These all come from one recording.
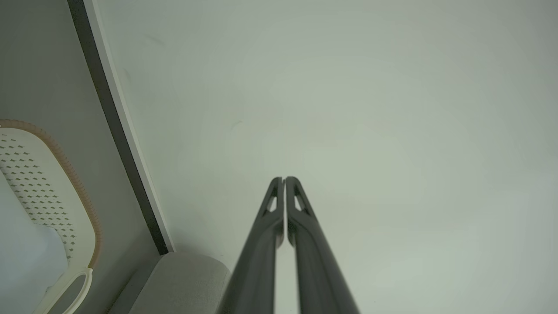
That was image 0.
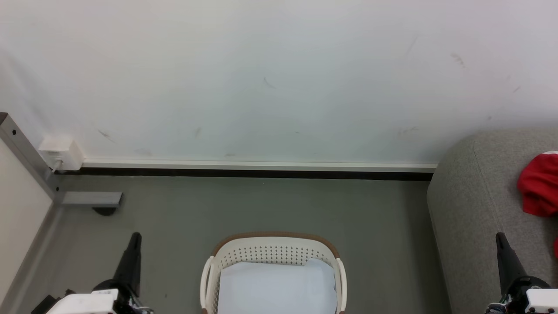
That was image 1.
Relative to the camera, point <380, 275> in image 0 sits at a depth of 91 centimetres.
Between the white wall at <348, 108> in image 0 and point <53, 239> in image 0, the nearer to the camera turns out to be point <53, 239> in image 0.
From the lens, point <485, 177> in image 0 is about 65 centimetres away.
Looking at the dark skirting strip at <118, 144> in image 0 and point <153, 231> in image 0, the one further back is point <153, 231> in image 0.
